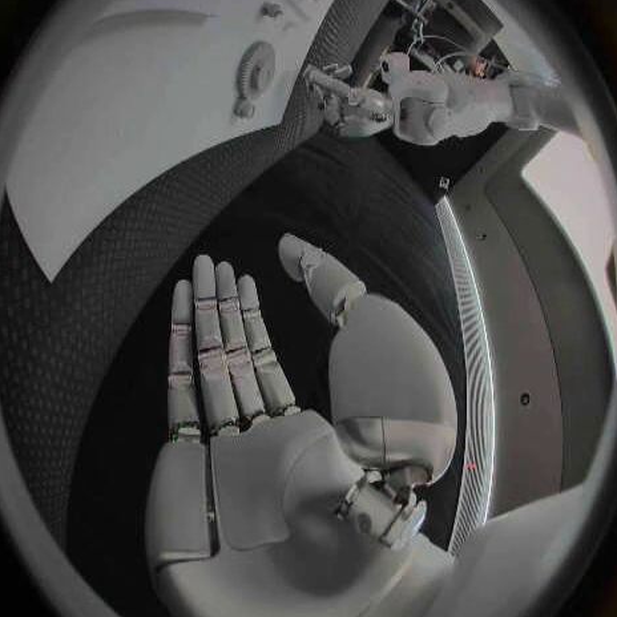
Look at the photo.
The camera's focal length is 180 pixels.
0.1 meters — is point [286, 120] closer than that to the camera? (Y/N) N
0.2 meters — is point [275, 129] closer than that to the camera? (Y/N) N
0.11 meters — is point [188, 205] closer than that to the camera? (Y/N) N
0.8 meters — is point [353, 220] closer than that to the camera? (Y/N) N
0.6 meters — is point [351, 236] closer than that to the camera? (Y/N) N
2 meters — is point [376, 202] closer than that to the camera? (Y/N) Y
